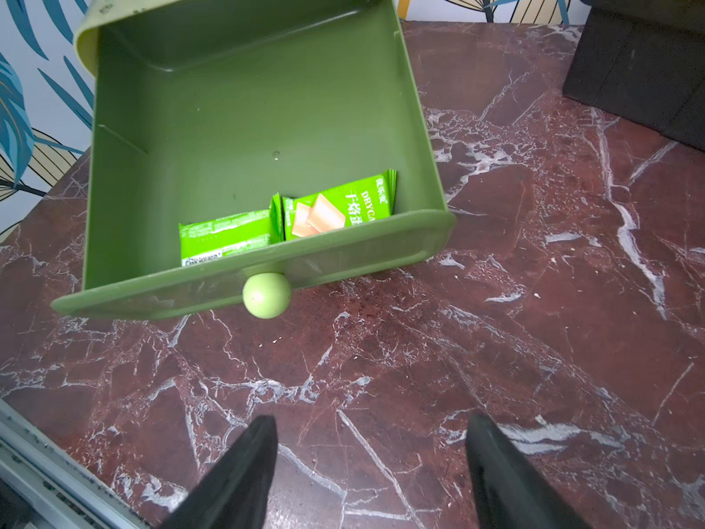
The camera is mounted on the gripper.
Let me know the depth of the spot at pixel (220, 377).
Approx. 316 millimetres
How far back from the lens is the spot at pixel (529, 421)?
Approx. 235 millimetres
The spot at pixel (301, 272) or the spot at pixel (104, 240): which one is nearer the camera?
The spot at pixel (301, 272)
